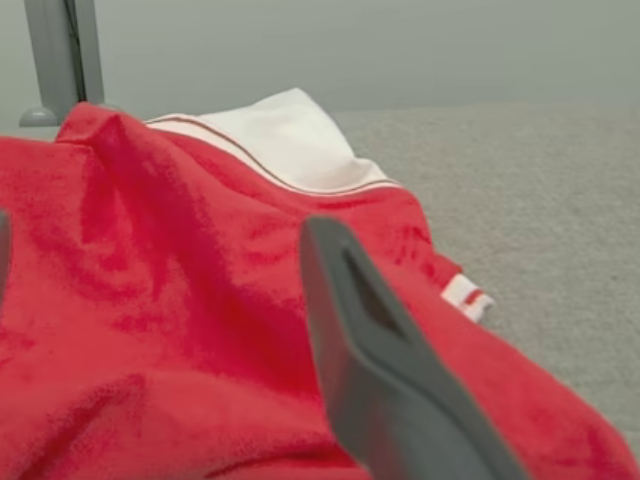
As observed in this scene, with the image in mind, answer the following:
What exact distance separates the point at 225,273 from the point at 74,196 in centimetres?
8.2

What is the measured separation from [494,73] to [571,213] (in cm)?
40.2

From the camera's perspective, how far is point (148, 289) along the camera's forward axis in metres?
0.26

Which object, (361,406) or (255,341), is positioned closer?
(361,406)

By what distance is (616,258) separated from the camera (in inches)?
12.48

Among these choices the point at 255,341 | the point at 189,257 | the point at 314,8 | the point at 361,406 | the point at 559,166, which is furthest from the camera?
the point at 314,8

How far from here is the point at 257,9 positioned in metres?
0.65

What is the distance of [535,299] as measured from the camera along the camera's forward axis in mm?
292

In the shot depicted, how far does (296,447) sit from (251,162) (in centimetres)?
17.0

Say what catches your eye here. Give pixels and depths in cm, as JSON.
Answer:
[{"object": "garment", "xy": [138, 337], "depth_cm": 24.5}]

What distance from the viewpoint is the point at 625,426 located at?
0.808ft

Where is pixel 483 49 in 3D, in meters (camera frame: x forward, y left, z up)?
(0.702, -0.145, 0.174)

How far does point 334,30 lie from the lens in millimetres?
673

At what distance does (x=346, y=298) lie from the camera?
9.3 cm

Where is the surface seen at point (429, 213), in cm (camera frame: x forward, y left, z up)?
(33.5, -4.6, 1.2)

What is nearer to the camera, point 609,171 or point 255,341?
point 255,341

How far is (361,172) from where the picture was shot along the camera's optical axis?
0.33 meters

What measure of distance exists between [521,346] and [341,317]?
19.3cm
